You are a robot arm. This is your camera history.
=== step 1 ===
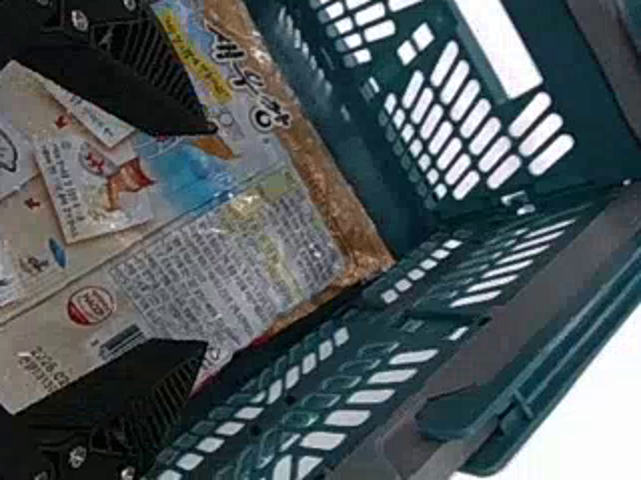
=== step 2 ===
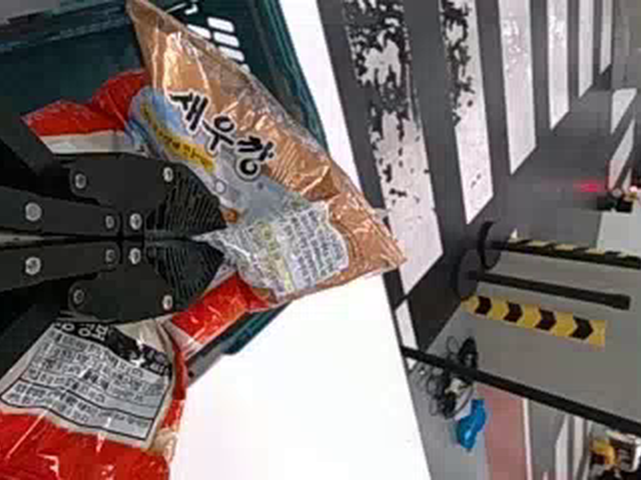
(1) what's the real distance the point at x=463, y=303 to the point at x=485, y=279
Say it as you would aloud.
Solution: Two hundred fifty-six millimetres.
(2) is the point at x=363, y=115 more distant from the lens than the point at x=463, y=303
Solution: No.
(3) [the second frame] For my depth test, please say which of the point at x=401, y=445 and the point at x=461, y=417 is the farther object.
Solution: The point at x=461, y=417.
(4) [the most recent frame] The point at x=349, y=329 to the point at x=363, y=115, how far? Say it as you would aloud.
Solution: One thousand two hundred forty-six millimetres.
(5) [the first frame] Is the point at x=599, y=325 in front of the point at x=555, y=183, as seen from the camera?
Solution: Yes.
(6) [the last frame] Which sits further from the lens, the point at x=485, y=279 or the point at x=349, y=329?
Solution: The point at x=485, y=279.
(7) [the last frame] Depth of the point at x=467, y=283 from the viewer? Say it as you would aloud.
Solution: Two thousand six hundred seven millimetres.
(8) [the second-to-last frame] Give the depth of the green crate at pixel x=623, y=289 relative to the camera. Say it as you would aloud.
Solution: One hundred four millimetres.
